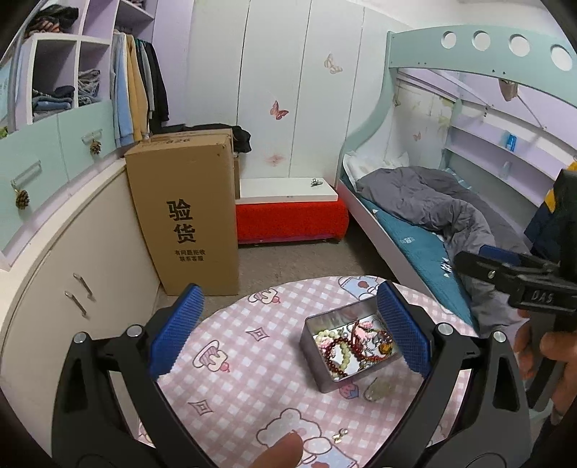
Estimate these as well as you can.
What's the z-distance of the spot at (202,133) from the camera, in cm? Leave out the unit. 87.5
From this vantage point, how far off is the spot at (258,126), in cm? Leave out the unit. 136.4
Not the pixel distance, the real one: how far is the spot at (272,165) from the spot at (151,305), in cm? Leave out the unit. 117.9
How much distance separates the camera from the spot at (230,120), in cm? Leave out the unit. 129.6
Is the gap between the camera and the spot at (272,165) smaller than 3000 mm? Yes.
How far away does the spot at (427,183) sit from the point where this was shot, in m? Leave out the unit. 1.315
